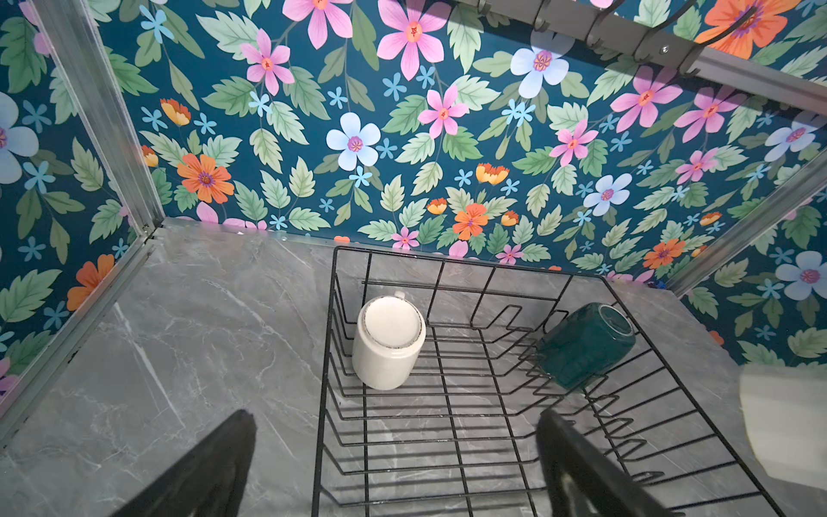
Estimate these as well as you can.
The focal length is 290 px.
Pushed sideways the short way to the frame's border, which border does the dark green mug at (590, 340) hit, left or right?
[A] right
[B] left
A
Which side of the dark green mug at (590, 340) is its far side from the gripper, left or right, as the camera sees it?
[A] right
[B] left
A
